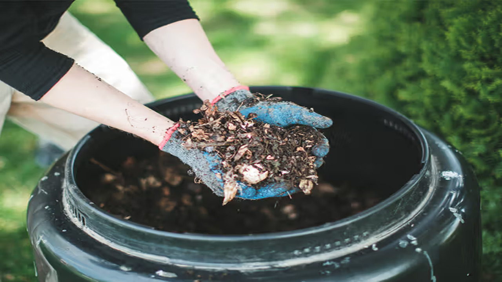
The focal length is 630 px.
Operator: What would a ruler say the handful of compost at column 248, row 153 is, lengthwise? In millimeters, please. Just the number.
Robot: 216
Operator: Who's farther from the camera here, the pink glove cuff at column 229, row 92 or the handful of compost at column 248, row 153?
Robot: pink glove cuff
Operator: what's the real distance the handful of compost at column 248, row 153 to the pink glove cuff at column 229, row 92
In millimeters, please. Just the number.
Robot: 164
